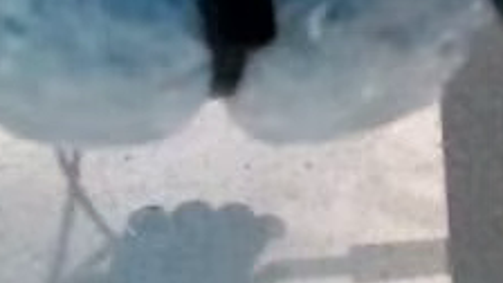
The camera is 0.39 m above the floor.
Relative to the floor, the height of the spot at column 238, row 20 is 0.30 m.
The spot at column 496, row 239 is 0.00 m above the floor.
